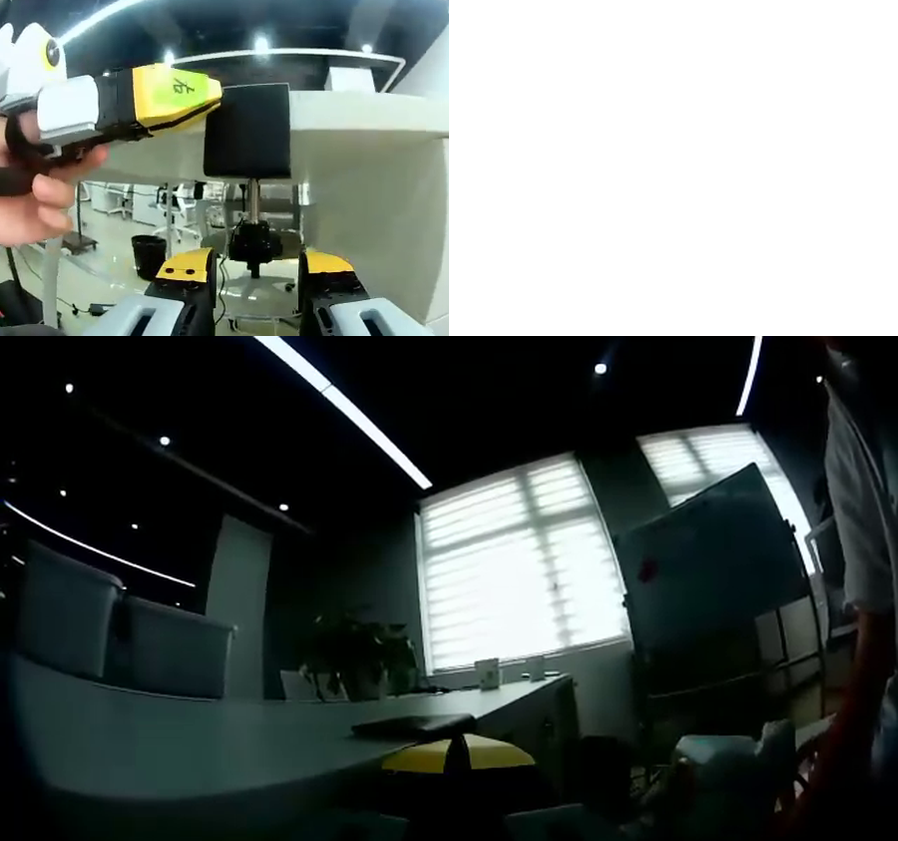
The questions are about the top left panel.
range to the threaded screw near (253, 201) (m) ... 0.13
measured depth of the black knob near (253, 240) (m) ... 0.12
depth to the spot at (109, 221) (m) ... 2.58
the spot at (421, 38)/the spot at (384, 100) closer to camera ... spot at (384, 100)
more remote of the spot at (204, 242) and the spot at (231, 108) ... spot at (204, 242)
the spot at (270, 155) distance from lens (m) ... 0.11
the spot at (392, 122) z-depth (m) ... 0.09
